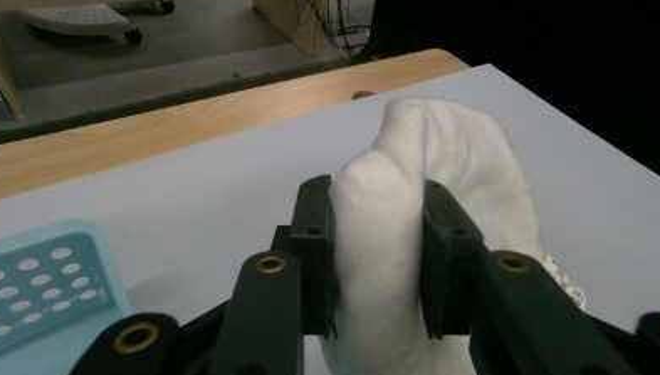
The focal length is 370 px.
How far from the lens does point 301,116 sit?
0.435m

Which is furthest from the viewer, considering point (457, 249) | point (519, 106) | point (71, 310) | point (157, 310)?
point (519, 106)

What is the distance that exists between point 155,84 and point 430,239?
1538 millimetres

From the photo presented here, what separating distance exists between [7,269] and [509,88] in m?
0.626

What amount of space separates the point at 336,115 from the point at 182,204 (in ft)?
0.701

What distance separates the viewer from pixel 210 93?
4.633ft

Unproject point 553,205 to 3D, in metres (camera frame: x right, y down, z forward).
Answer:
(0.249, 0.020, 0.403)

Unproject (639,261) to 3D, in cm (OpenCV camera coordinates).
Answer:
(31.5, 7.5, 36.8)

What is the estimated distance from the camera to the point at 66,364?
22.6 centimetres

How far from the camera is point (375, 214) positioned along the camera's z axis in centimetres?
8.5

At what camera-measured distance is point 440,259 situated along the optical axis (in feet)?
0.251

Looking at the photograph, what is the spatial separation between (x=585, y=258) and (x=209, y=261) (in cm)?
35.8

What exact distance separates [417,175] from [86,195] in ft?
1.051

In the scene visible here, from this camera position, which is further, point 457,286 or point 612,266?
point 612,266

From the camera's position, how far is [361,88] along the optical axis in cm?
53.4

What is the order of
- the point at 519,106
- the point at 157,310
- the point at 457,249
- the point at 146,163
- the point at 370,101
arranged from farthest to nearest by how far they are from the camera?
the point at 519,106
the point at 370,101
the point at 146,163
the point at 157,310
the point at 457,249

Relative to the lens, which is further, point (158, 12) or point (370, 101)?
point (158, 12)

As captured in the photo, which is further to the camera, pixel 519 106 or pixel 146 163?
pixel 519 106

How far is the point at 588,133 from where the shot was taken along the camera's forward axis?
1.707ft

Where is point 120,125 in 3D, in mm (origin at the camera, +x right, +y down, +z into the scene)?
(-233, -69, 403)

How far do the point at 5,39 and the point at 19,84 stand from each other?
32.4 cm

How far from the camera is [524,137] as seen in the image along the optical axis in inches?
19.11

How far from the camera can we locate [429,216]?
86 mm
